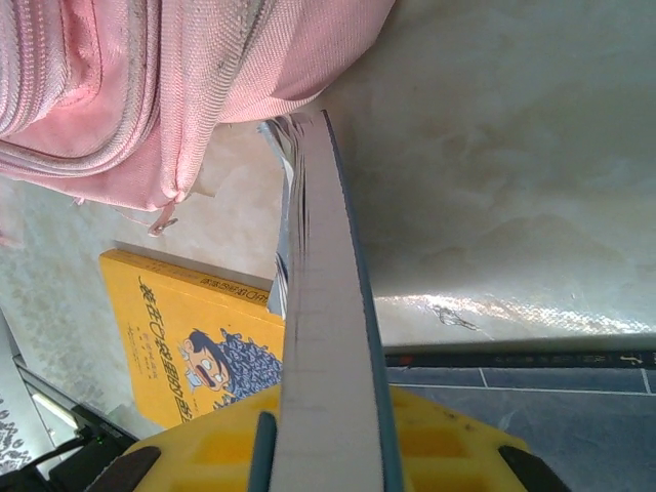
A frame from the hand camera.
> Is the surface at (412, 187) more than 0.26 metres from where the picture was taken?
no
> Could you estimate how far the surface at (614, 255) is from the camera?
roughly 0.122 metres
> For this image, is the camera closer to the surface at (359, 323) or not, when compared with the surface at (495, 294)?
yes
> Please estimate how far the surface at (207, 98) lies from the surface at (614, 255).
roughly 0.126 metres
